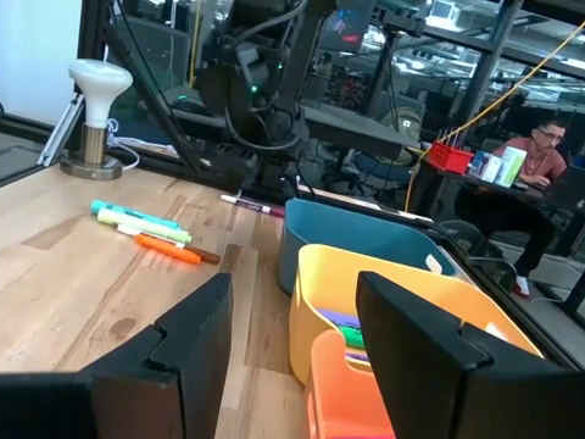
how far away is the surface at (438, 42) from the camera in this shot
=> approximately 324.2 centimeters
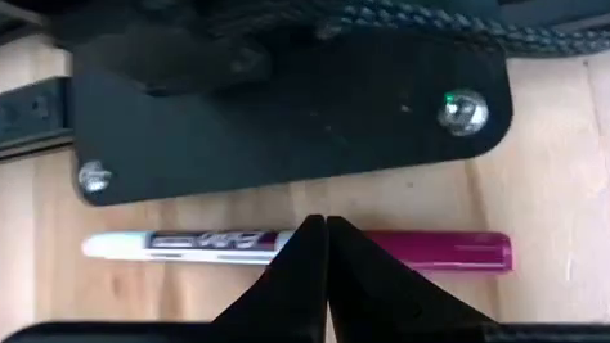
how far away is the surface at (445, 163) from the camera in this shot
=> approximately 11.2 centimeters
